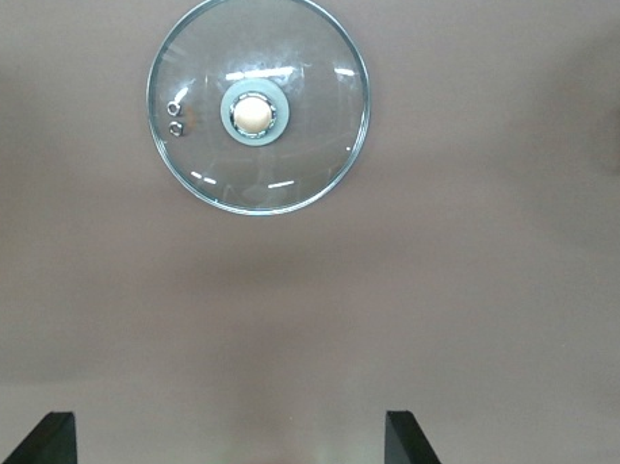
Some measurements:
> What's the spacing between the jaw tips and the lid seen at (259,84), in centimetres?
43.5
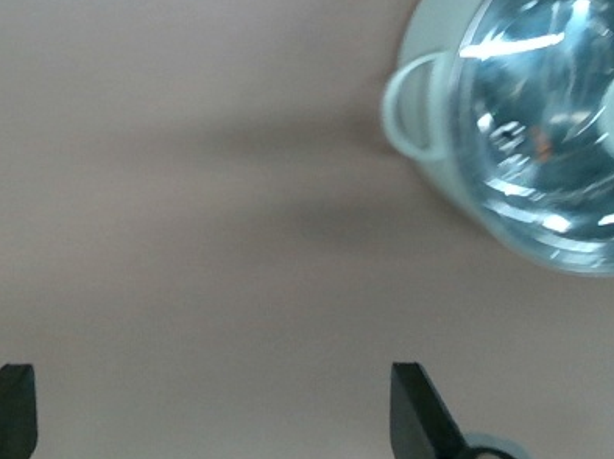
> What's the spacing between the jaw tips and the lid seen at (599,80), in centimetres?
33.4
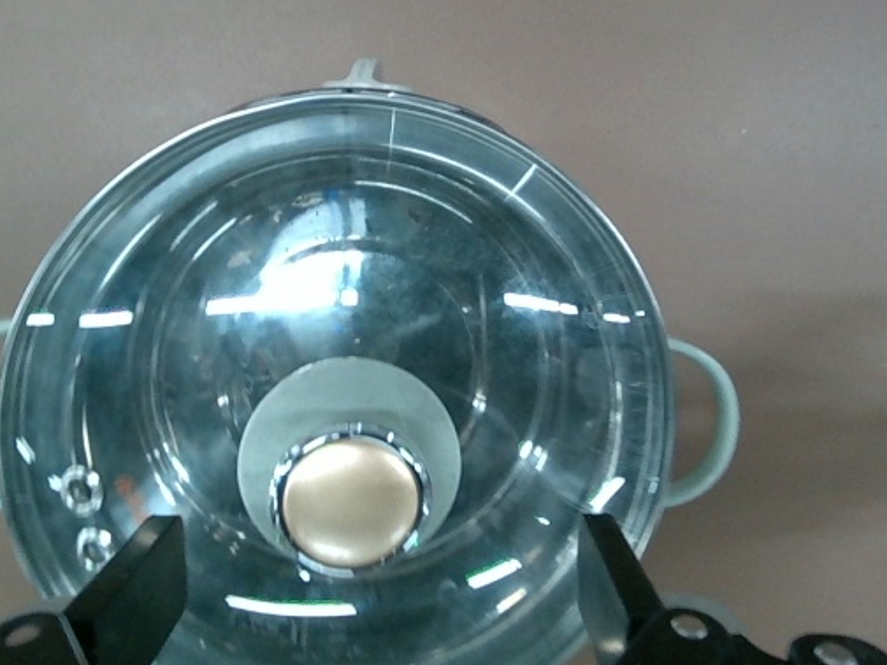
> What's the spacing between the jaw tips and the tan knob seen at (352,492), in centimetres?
3.1
